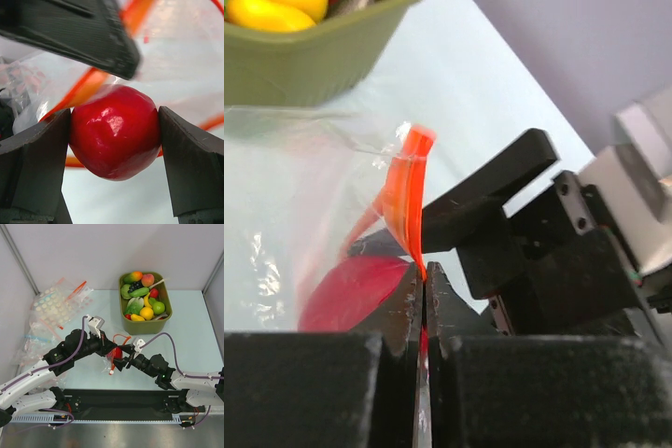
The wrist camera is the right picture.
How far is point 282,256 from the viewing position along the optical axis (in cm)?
35.6

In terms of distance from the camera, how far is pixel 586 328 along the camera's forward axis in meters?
0.162

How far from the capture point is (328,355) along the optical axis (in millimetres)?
32

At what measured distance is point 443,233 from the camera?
0.688 ft

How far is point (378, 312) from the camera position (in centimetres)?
9.1

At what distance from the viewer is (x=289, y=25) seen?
1.011 ft

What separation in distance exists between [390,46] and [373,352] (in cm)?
57.5

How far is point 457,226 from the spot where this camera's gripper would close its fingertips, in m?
0.063

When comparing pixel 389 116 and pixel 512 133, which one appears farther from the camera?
pixel 512 133

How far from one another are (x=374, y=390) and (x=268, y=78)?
334 millimetres

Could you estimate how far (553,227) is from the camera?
0.630 feet

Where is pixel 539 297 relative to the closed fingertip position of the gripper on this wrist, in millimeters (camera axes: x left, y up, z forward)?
(-57, -22, 39)

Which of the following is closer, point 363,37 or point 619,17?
point 363,37

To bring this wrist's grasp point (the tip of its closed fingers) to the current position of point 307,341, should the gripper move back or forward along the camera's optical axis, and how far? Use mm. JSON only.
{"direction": "back", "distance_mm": 116}

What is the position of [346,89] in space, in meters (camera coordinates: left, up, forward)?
(0.131, 0.175, 0.462)

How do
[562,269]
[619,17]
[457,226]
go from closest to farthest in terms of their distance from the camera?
[562,269] → [457,226] → [619,17]

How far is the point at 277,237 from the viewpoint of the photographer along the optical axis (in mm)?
360

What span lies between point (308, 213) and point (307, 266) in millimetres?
58

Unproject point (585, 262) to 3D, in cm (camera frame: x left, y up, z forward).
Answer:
(-6.3, -1.7, 17.1)

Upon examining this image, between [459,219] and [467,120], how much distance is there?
0.394 meters

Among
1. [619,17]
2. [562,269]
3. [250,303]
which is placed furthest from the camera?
[619,17]

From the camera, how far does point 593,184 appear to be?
17.8cm

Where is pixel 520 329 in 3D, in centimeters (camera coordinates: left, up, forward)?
(-4.2, -6.0, 21.2)

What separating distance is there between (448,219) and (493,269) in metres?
0.043

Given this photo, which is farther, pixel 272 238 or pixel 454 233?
pixel 272 238

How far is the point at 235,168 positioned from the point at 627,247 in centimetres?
36.3

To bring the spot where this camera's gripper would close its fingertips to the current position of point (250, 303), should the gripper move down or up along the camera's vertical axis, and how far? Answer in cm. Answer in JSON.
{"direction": "down", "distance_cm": 6.0}
